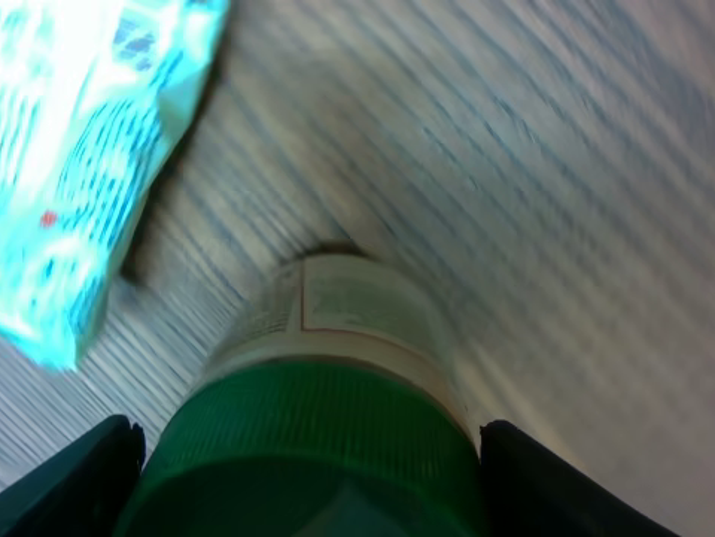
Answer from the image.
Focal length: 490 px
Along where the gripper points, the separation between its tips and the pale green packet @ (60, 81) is 3 in.
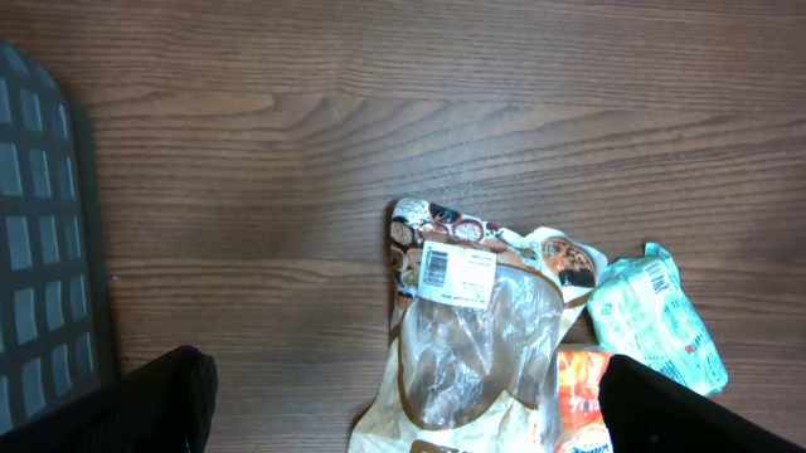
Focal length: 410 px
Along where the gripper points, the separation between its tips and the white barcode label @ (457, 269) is 6 in.
